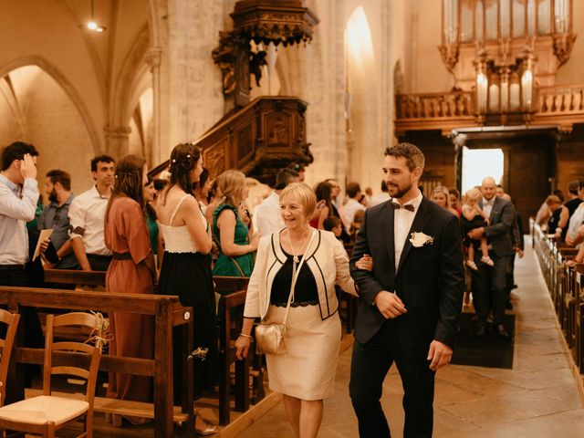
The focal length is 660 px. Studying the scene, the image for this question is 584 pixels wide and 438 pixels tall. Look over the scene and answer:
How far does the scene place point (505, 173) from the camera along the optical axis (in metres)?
24.0

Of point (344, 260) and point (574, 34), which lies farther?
point (574, 34)

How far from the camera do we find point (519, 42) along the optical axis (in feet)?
75.9

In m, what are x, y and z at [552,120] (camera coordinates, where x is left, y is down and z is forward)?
(-8.10, -3.05, 20.67)

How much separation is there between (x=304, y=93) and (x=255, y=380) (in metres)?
11.0

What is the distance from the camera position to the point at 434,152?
2345cm

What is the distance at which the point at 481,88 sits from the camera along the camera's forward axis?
69.3 feet

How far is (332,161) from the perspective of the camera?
15.8m

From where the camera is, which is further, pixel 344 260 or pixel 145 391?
pixel 145 391

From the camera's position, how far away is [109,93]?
60.1 ft

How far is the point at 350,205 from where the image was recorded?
927 cm

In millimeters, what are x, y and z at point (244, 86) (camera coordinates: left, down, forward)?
(844, -2340, 11719)

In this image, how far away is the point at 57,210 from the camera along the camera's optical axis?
20.3ft

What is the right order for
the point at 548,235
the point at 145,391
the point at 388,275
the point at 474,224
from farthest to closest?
the point at 548,235, the point at 474,224, the point at 145,391, the point at 388,275

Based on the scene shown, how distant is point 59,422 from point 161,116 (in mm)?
8629

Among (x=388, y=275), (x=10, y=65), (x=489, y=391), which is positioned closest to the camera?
(x=388, y=275)

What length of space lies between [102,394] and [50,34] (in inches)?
530

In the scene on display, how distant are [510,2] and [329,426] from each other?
2201cm

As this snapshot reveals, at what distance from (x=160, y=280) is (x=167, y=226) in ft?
1.24

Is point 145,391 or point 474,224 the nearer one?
point 145,391

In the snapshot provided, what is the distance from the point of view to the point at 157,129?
1135 cm

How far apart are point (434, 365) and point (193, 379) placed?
1.73 meters

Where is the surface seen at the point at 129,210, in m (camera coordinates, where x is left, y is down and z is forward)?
(1.02, -0.05, 4.16)
